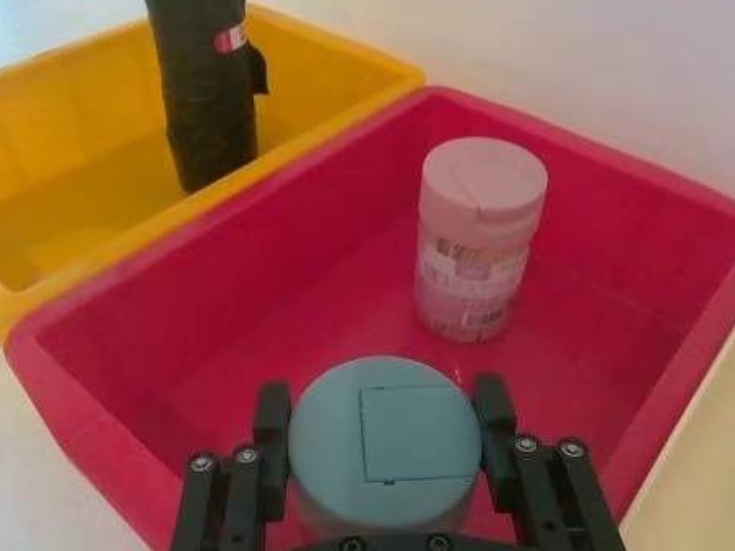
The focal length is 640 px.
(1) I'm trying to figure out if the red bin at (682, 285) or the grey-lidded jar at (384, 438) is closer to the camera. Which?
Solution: Looks like the grey-lidded jar.
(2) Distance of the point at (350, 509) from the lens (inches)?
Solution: 6.1in or so.
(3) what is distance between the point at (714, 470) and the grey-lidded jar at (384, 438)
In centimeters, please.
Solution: ~15.7cm
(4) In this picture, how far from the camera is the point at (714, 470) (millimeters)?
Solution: Its depth is about 248mm.
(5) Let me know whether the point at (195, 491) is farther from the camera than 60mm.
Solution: Yes.
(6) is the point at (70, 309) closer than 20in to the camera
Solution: Yes.
